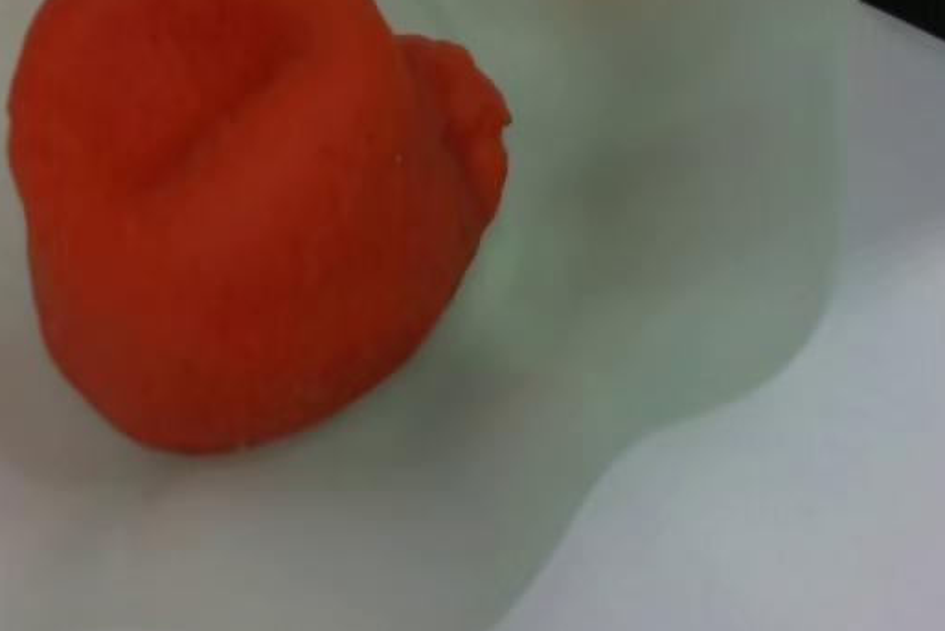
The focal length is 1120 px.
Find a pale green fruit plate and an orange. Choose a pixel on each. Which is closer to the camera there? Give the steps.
Pale green fruit plate: pixel (679, 230), depth ≈ 19.6 cm
Orange: pixel (245, 175), depth ≈ 15.6 cm
Compare the depths: 15.6 < 19.6
Answer: orange
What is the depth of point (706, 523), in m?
0.214
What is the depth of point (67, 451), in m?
0.203
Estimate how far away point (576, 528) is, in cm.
21.3
